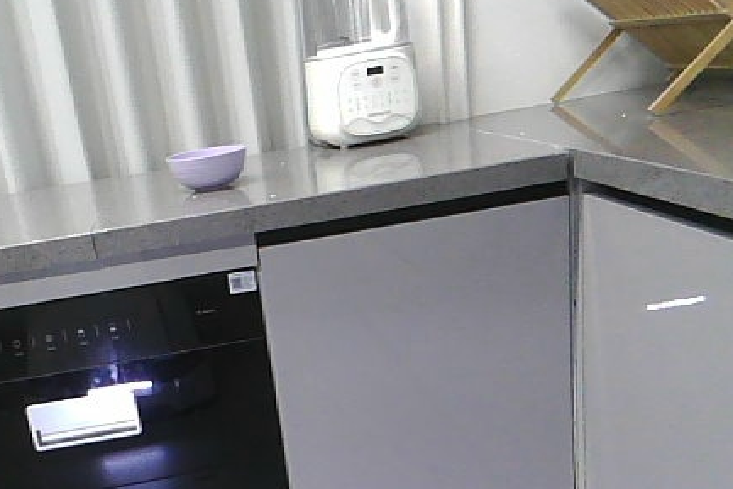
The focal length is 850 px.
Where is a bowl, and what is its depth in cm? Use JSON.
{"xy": [207, 166], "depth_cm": 134.6}
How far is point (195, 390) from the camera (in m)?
1.30
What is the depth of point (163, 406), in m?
1.31
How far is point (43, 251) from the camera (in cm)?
119.0
